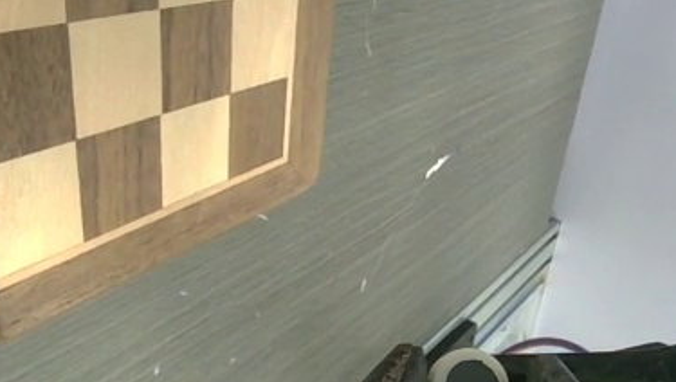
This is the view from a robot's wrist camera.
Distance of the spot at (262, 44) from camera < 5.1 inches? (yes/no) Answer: No
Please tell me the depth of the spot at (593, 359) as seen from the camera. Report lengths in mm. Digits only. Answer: 148
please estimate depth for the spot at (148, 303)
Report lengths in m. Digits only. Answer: 0.309
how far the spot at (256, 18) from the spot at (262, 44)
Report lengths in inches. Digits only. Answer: 0.4
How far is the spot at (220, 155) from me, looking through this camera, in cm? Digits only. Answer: 27.3
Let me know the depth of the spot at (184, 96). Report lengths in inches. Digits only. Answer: 9.9
